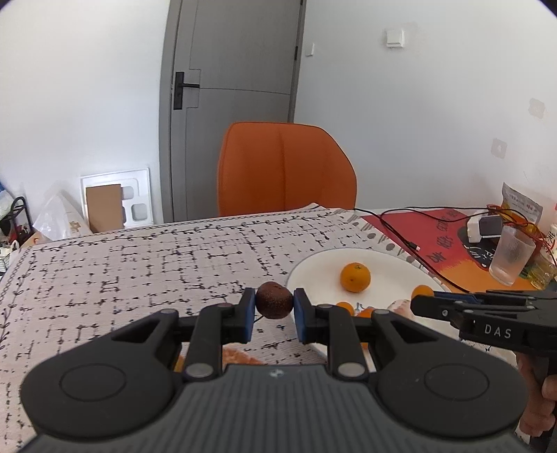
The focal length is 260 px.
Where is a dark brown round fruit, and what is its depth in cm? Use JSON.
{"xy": [273, 299], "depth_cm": 13.4}
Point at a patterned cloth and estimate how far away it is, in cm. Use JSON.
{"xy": [66, 293], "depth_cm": 24.4}
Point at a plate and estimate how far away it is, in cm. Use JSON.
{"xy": [395, 277], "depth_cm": 32.0}
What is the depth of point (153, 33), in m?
1.032
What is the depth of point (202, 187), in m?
1.616
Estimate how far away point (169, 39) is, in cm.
108.8
